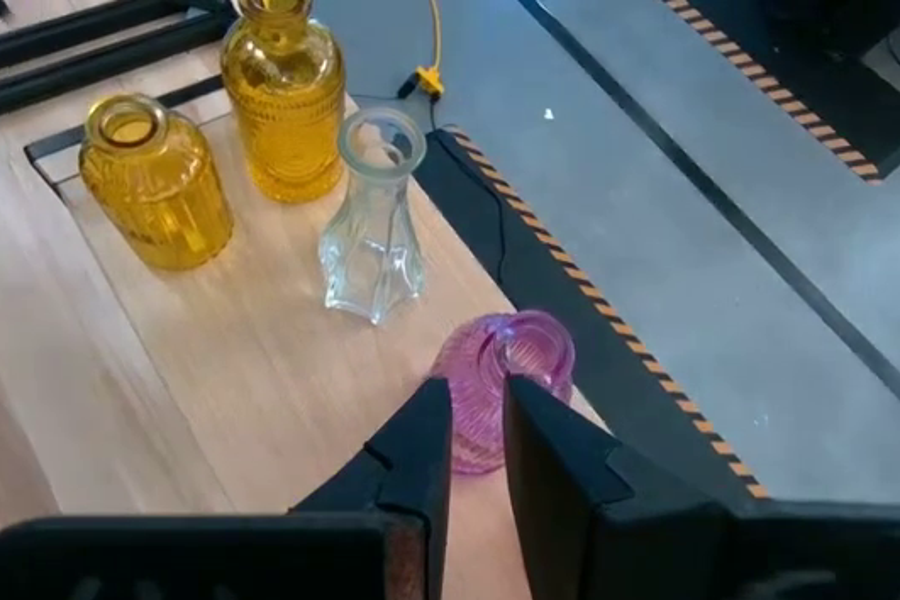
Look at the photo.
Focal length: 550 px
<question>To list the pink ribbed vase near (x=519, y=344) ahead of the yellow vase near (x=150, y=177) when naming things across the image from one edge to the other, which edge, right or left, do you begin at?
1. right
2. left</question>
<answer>1</answer>
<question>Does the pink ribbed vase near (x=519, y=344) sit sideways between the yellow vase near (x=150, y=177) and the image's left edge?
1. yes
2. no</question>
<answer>2</answer>
